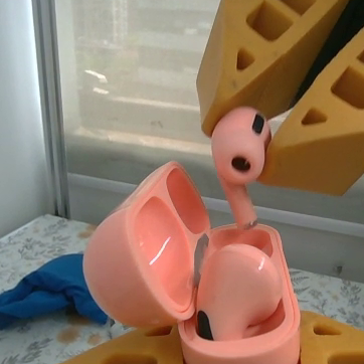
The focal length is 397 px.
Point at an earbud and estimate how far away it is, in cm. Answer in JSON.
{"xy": [237, 144], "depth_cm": 9.1}
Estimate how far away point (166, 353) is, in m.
0.07
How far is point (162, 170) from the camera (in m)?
0.09
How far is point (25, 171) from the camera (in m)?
0.85
